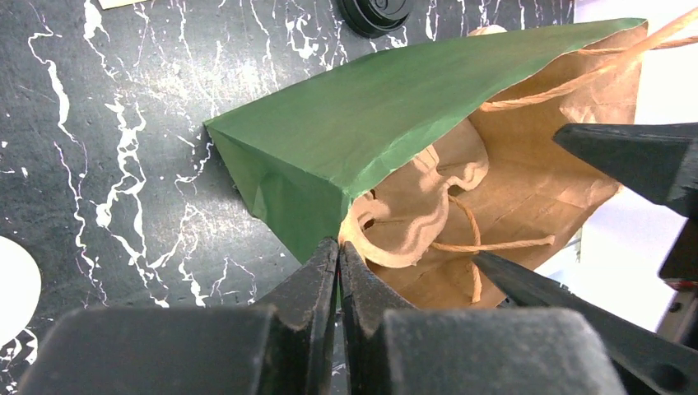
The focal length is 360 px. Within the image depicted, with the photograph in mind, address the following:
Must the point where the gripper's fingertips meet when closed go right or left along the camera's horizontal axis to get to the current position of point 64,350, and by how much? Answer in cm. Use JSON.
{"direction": "left", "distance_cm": 2.2}

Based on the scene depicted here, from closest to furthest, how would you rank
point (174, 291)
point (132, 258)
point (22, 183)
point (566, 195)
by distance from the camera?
point (566, 195)
point (22, 183)
point (132, 258)
point (174, 291)

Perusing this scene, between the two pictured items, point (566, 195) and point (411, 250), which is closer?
point (411, 250)

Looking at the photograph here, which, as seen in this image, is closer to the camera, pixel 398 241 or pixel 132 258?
pixel 398 241

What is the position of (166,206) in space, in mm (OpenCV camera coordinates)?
(-168, 6, 339)

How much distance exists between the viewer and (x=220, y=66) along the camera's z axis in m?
0.34

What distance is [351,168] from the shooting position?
0.454 feet

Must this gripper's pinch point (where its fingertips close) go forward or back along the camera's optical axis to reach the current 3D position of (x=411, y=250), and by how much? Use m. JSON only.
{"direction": "forward", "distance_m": 0.062}

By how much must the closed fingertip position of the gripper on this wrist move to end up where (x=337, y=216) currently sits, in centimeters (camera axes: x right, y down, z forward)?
(0.1, -1.2, -1.4)

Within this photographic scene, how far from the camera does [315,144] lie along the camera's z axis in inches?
6.74

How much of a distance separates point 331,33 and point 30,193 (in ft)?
1.05

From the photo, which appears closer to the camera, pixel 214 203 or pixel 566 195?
pixel 566 195

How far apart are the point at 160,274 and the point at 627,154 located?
37.4cm

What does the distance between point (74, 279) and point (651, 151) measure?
0.42 meters

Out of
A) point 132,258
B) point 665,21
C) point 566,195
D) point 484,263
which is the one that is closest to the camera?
point 484,263

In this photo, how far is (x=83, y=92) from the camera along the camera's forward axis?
0.29m

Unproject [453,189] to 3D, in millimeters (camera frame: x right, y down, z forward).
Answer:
(84, -9, 271)

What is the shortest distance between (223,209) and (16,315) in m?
0.18

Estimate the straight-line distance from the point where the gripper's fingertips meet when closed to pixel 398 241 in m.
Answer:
0.08

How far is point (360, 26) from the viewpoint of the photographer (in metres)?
0.40

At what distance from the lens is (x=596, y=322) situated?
0.420ft

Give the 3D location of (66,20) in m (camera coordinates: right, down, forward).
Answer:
(-0.219, -0.143, 0.278)

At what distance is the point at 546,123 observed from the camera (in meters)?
0.23

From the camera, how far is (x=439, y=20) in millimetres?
468

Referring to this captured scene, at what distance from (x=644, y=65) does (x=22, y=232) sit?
0.86 m

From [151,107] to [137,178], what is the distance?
0.216 feet

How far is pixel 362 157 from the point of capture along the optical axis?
142 mm
